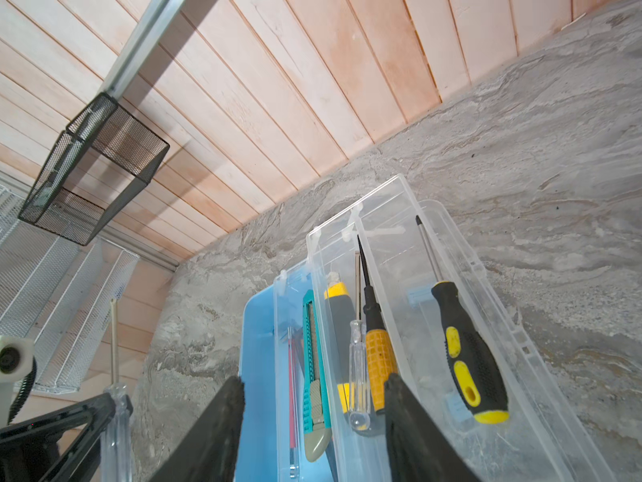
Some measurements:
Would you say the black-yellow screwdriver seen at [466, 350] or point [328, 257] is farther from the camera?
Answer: The more distant is point [328, 257].
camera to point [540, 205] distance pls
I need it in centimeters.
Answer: About 30.9 centimeters.
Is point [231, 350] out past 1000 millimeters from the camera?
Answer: No
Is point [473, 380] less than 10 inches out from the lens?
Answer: Yes
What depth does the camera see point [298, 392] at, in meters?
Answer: I'd estimate 0.376 meters.
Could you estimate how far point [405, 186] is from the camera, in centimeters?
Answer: The camera is 26.7 centimeters from point [405, 186].
